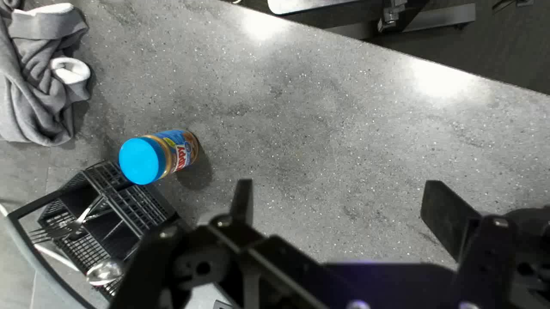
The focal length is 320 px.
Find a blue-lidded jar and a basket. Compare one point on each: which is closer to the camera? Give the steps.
Blue-lidded jar: at (139, 161), depth ≈ 47.4 cm
Basket: at (133, 204), depth ≈ 55.3 cm
Depths: 47.4 < 55.3
Closer to the camera: blue-lidded jar
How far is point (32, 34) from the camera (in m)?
0.56
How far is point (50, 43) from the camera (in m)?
0.57
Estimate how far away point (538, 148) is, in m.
0.47
